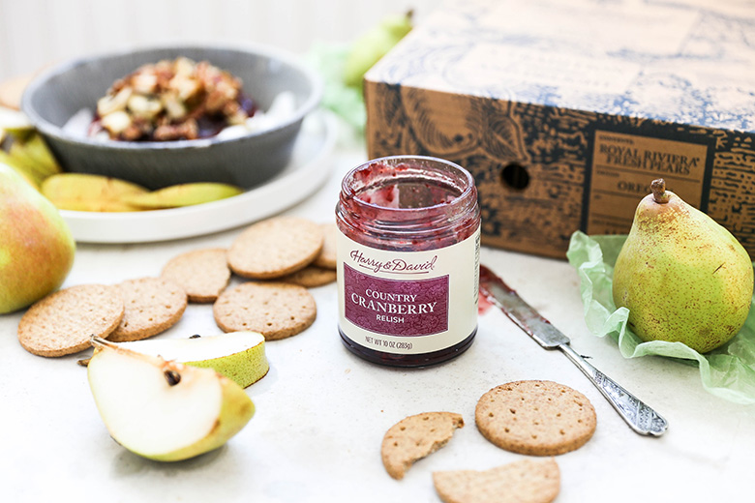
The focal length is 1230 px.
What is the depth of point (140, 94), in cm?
83.5
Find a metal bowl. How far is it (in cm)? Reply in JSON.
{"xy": [181, 153], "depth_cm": 76.9}
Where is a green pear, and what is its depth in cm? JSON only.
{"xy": [682, 274], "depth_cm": 62.7}
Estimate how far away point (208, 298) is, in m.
0.711
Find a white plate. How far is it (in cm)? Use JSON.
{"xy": [223, 209], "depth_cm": 78.8}
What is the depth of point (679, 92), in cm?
71.1
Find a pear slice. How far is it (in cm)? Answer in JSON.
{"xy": [165, 403], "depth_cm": 57.7}
